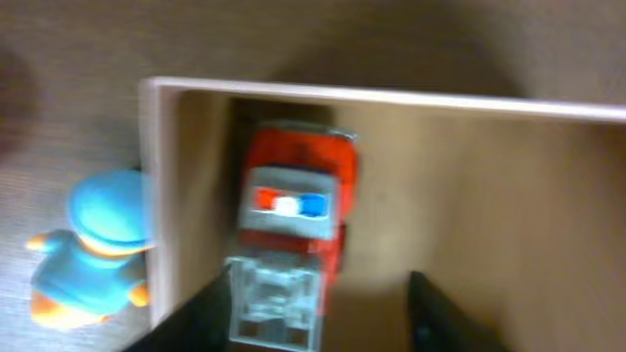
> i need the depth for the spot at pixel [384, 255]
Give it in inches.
8.4in
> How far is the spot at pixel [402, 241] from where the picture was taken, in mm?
210mm
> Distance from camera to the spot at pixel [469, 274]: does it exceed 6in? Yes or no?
Yes
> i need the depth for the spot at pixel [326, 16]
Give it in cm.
18.7cm
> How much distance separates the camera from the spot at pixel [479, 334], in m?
0.061m
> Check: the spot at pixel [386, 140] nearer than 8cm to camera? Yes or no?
No
